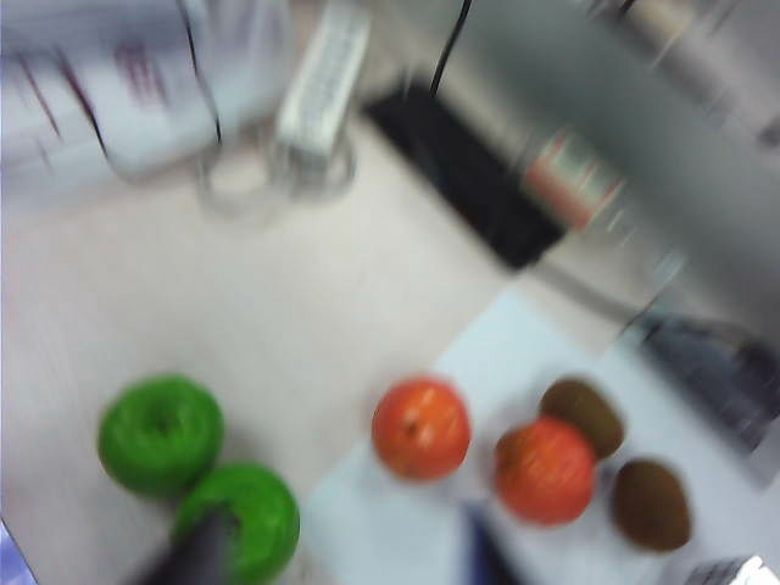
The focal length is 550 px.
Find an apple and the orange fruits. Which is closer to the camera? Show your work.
Apple: pixel (243, 519), depth ≈ 33.1 cm
Orange fruits: pixel (421, 425), depth ≈ 38.6 cm
Compare the depths: 33.1 < 38.6
Closer: apple
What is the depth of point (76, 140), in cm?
47.6
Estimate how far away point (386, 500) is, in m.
0.421
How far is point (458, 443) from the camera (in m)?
0.392
